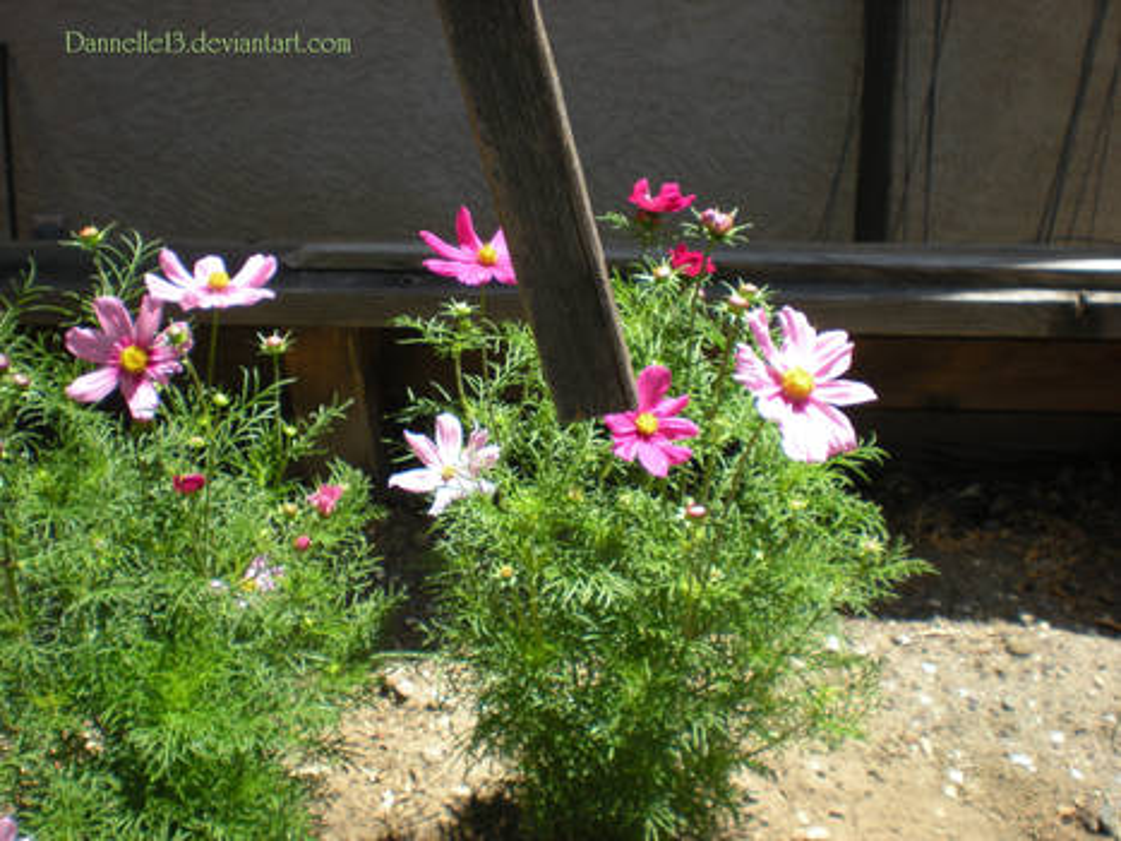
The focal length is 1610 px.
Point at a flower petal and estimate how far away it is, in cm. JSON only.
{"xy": [843, 392], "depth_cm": 74.7}
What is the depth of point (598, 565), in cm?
80.8
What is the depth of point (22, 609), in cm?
79.5
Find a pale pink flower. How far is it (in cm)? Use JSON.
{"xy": [802, 385], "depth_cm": 73.0}
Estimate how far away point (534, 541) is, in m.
0.818
